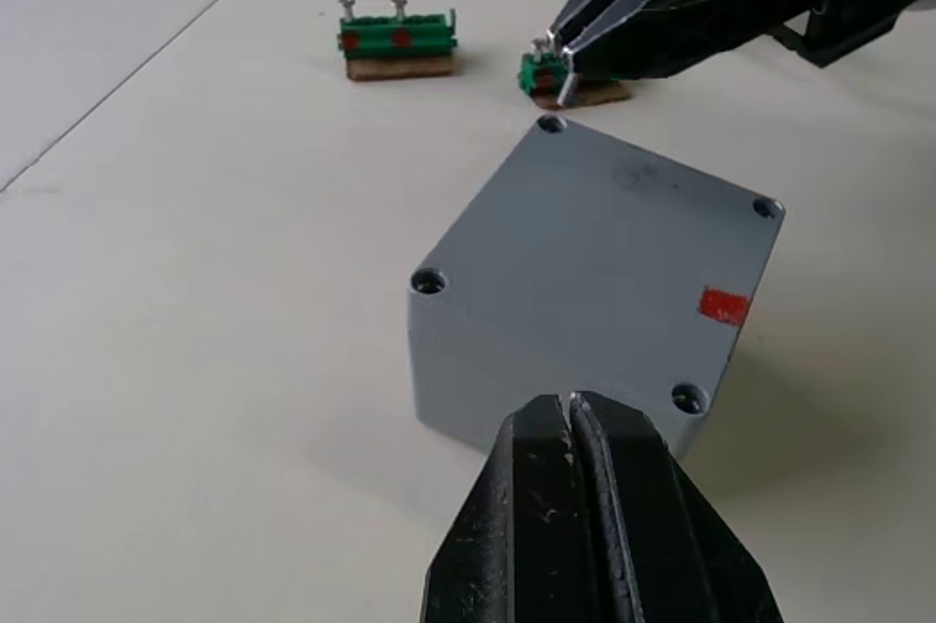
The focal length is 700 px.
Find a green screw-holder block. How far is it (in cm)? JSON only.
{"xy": [383, 36], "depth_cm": 28.1}
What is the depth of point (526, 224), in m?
0.165
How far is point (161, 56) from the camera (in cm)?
28.6
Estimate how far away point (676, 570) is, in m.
0.061
